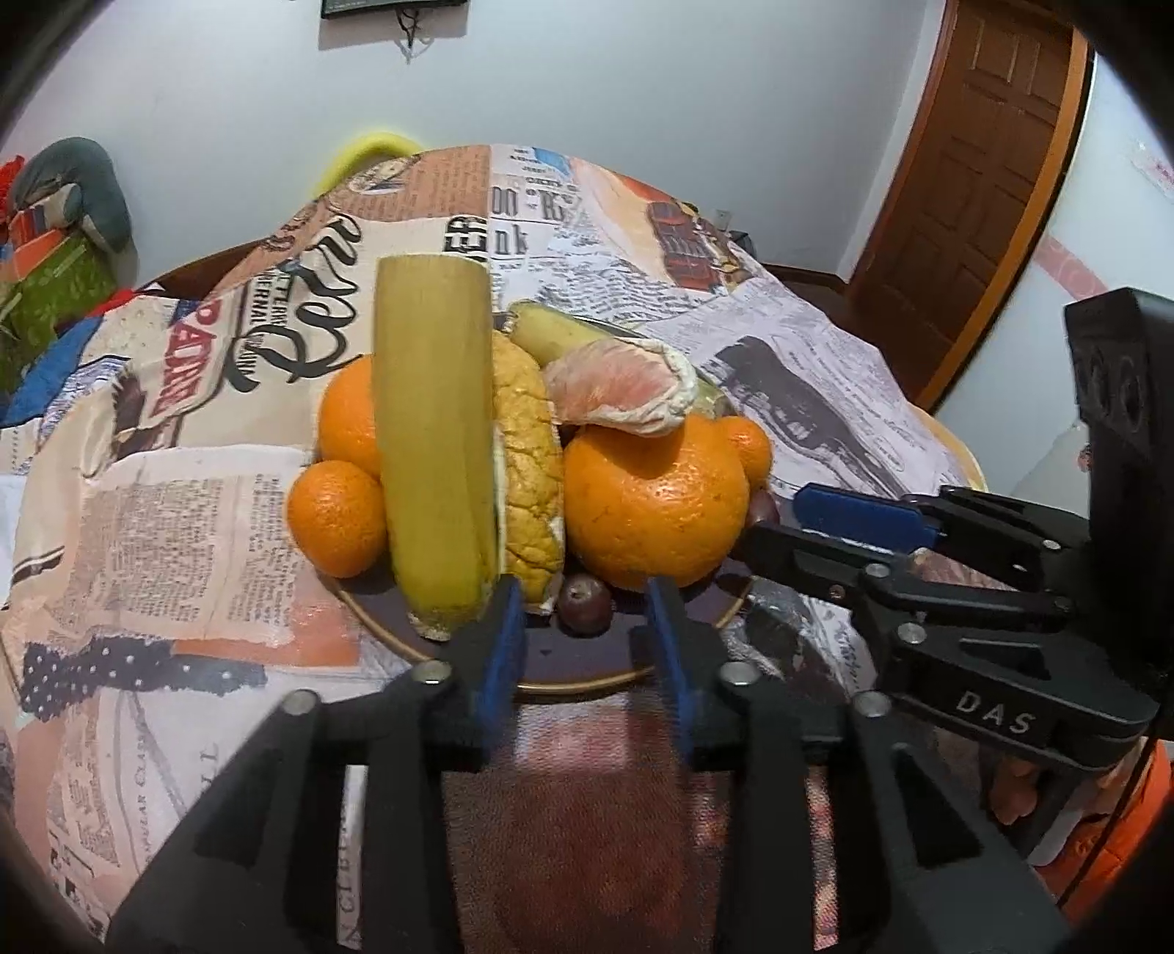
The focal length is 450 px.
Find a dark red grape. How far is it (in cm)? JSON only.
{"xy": [585, 597], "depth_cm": 13.8}
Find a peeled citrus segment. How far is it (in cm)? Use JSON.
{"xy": [637, 385], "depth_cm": 12.6}
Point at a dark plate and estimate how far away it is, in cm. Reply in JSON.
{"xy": [564, 667], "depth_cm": 13.2}
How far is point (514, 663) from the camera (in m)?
0.099
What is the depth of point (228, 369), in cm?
19.9
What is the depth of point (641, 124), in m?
1.158
